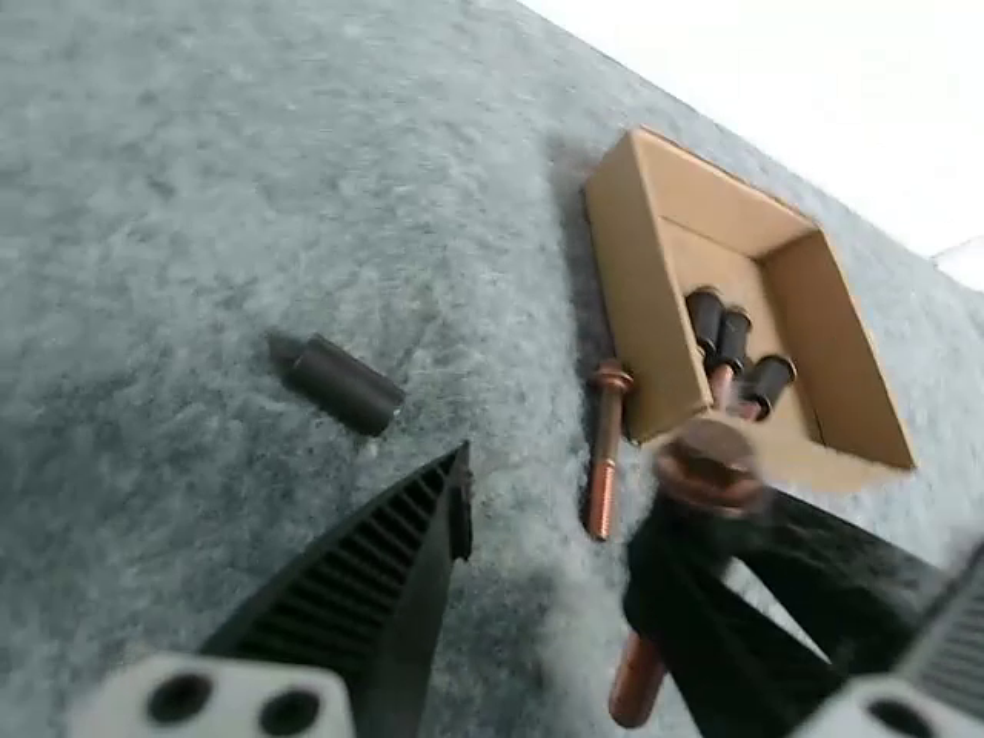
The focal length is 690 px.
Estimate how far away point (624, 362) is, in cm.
30.2
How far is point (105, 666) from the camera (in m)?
0.15
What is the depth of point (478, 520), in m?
0.23
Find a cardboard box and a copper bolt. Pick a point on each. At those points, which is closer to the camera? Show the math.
Cardboard box: at (678, 226), depth: about 39.3 cm
Copper bolt: at (612, 377), depth: about 28.4 cm
Compare the depths: 28.4 < 39.3
Answer: copper bolt
